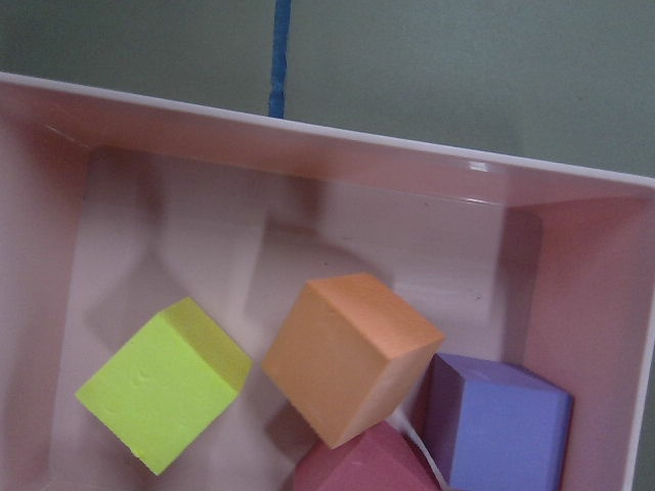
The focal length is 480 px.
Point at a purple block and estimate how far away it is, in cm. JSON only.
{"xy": [496, 423], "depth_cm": 26.0}
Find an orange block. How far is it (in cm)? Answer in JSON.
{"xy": [351, 350], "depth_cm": 22.0}
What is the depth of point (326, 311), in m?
0.228
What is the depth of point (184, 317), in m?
0.277
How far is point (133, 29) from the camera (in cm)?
31.1
